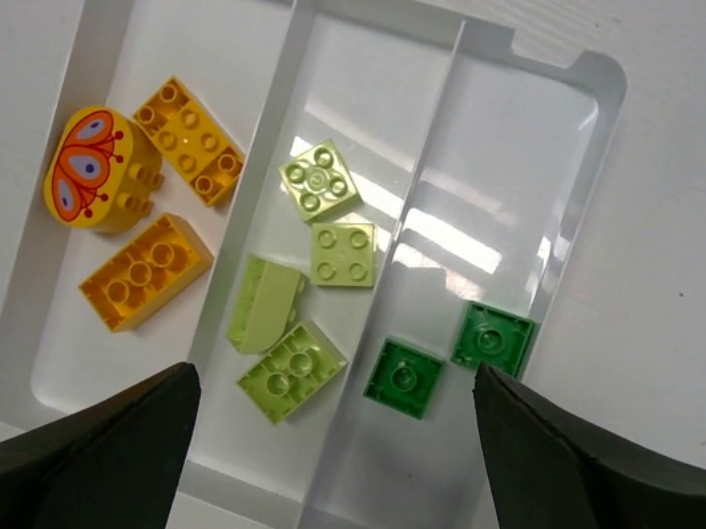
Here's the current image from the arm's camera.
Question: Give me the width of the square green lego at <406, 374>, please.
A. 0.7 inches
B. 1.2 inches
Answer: B

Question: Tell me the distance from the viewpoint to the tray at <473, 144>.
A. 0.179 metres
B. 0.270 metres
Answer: B

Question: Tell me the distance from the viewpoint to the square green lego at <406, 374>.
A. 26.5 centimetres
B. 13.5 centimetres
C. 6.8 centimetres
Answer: A

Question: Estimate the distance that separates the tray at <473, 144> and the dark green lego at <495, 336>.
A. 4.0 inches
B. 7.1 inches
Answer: A

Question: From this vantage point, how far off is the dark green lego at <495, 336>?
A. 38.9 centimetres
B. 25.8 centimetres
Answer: B

